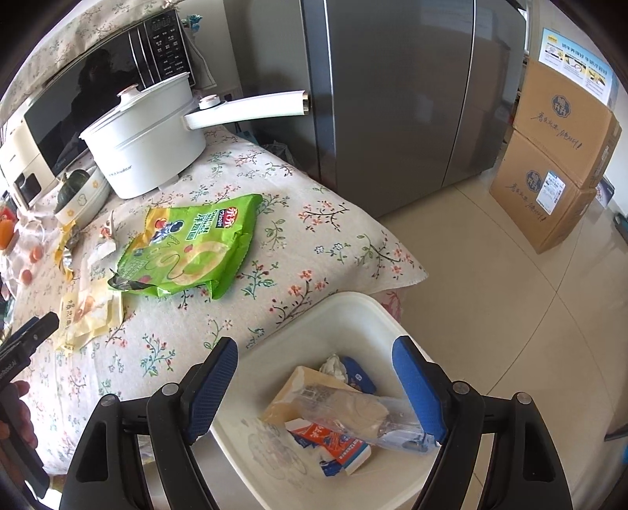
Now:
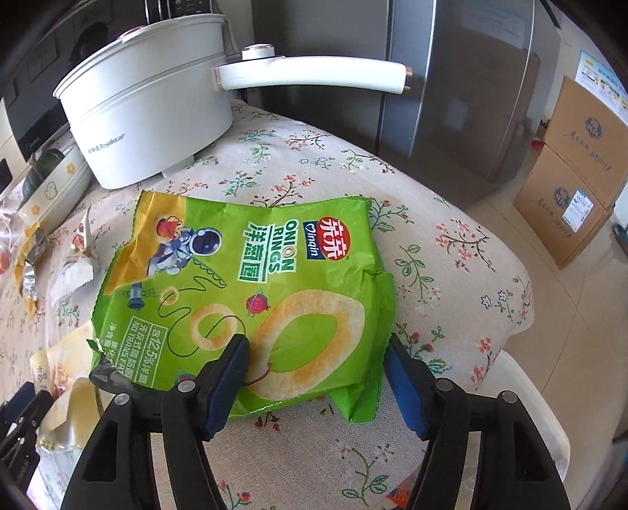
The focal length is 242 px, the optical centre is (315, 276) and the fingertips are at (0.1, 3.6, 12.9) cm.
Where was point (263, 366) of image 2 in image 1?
[181, 271]
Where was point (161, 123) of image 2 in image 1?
[153, 157]
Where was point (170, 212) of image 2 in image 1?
[162, 216]
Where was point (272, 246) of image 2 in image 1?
[203, 223]
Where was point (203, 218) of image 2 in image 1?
[177, 216]
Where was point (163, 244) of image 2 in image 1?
[157, 231]
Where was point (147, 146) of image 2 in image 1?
[146, 172]
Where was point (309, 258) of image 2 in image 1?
[216, 227]
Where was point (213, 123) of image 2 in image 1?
[188, 152]
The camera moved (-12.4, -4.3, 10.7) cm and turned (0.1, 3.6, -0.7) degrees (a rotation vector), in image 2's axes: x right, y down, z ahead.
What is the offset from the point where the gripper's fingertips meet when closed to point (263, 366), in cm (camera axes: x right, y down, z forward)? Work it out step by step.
Match in image 1: (181, 271)
Lens distortion: too large to triangulate
Estimated depth ~ 10.1 cm
Right of the camera ~ -2.3 cm
Down from the camera ~ 4.0 cm
Offset = (right, down, depth) - fingertips = (-2.3, 4.0, 10.1) - (0.1, 3.6, 12.9) = (-2.4, 0.4, -2.8) cm
Would closing now pinch that exact spot? maybe
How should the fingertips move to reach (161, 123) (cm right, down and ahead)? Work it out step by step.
Match in image 1: (153, 157)
Lens distortion: too large to triangulate
Estimated depth ~ 17.0 cm
Right of the camera ~ -15.5 cm
Down from the camera ~ -15.4 cm
Offset = (right, down, depth) - fingertips = (-15.5, -15.4, 17.0) - (0.1, 3.6, 12.9) = (-15.6, -19.0, 4.1) cm
Would closing now pinch that exact spot? no
